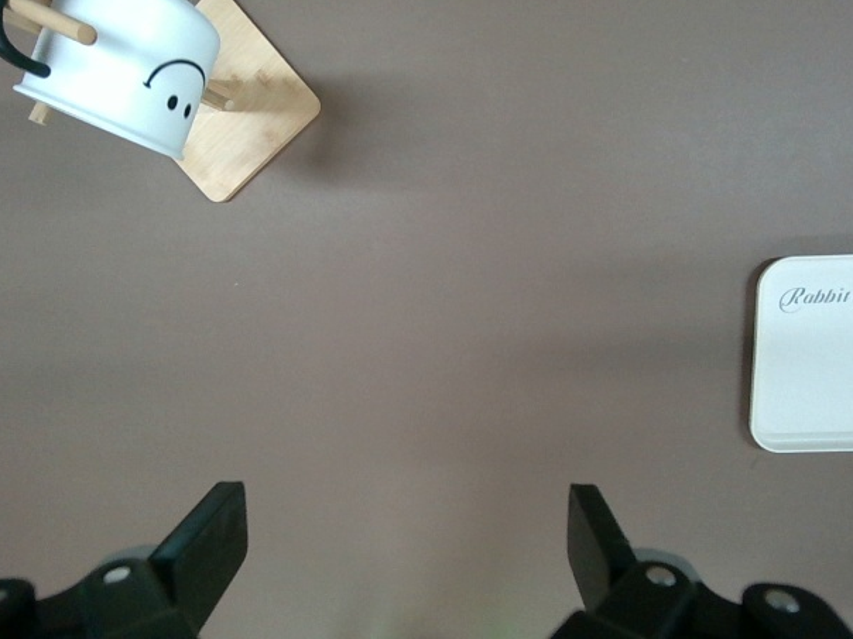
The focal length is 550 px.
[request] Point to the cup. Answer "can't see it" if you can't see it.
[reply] (120, 61)
